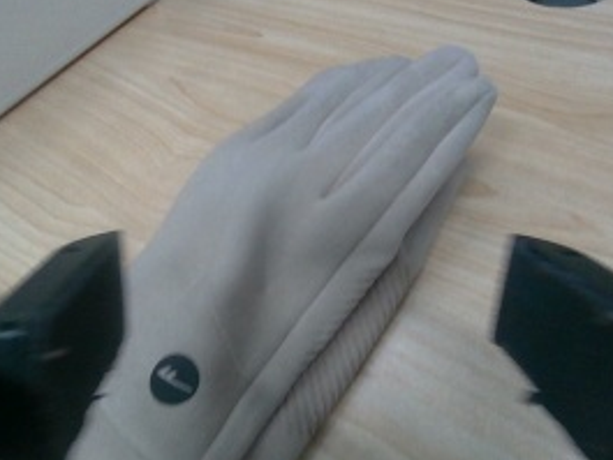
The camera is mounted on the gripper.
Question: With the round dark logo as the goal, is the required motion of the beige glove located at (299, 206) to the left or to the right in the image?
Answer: left

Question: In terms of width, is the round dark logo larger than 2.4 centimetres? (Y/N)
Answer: N

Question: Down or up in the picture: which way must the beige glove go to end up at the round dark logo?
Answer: down

